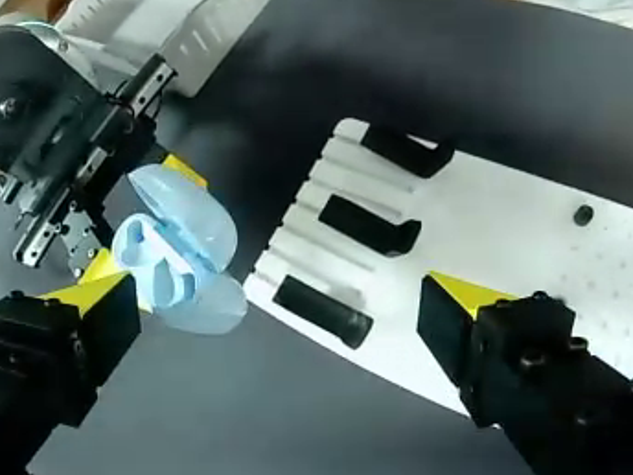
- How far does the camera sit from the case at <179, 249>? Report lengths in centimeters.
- 11.9cm
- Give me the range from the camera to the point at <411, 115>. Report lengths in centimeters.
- 29.1cm
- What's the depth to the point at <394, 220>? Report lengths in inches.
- 10.3in
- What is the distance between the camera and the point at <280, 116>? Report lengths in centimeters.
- 33.2cm
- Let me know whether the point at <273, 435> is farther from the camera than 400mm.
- no
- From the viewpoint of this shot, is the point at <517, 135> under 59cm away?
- yes
